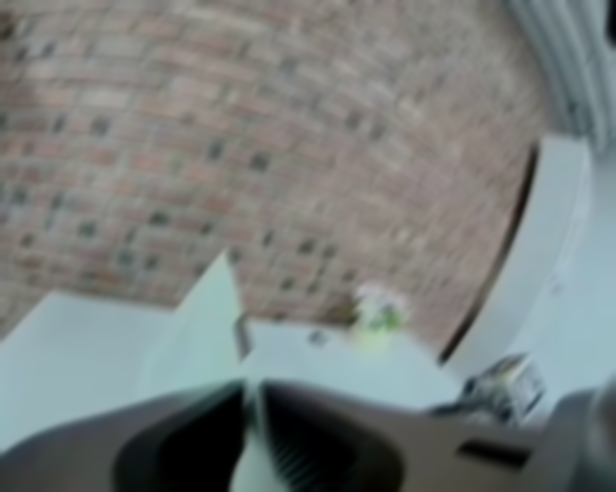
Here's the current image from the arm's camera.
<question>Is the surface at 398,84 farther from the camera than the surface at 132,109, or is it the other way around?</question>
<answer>surface at 398,84</answer>
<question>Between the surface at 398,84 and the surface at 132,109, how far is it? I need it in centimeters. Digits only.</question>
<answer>67.5</answer>
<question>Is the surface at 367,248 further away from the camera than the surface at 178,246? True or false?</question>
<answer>True.</answer>
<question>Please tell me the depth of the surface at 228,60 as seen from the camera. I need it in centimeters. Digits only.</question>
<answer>39.7</answer>
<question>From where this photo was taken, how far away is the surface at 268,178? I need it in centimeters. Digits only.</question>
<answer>51.9</answer>
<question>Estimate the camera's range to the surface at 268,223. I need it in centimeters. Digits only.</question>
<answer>55.4</answer>
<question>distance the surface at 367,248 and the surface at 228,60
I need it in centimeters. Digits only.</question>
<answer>61.7</answer>
